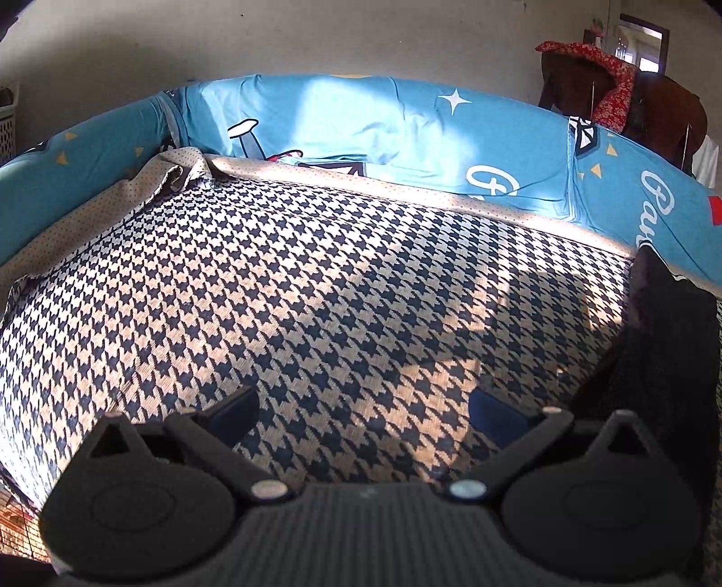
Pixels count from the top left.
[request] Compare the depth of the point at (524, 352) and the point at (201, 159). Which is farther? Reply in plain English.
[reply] The point at (201, 159) is farther.
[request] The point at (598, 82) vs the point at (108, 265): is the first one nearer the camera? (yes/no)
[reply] no
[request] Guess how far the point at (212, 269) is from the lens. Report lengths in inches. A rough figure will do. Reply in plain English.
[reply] Estimated at 13 inches.
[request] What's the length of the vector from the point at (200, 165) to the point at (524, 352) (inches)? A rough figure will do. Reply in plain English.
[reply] Looks like 20 inches.
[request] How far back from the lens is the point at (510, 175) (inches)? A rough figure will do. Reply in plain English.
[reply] The depth is 17 inches.
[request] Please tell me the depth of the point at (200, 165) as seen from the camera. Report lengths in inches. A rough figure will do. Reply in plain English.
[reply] About 18 inches from the camera.
